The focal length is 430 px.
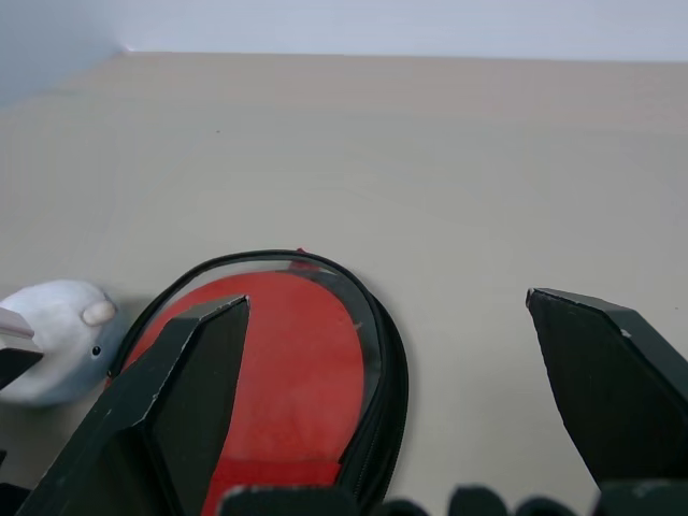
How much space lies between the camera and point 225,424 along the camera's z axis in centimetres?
8.2

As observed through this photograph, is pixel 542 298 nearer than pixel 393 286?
Yes

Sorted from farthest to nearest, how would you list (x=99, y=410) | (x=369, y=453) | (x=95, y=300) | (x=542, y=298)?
(x=95, y=300)
(x=369, y=453)
(x=542, y=298)
(x=99, y=410)

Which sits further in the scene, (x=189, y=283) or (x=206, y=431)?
(x=189, y=283)

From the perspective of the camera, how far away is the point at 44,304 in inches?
9.81

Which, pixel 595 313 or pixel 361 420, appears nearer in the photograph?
pixel 595 313

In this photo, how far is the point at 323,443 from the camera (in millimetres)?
202

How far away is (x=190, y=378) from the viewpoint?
69 millimetres

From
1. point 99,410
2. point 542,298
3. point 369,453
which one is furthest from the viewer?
point 369,453

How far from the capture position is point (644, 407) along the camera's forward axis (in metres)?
0.065

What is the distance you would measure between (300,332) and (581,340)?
18.0cm

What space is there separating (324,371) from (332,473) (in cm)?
6.0

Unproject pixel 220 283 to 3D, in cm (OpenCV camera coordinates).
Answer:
(-7.3, 1.6, 26.4)

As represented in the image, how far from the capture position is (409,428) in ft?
0.705

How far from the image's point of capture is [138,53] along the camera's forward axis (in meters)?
0.760

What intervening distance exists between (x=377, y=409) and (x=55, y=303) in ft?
0.653

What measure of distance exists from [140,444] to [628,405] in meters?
0.076

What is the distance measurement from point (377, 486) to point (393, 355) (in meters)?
0.068

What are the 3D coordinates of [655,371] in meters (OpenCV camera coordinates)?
(0.048, 0.017, 0.064)

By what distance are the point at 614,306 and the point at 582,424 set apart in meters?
0.023

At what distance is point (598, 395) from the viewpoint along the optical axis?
7.6cm

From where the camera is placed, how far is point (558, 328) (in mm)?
89

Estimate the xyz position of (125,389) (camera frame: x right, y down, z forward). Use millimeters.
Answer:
(-32, 20, 63)
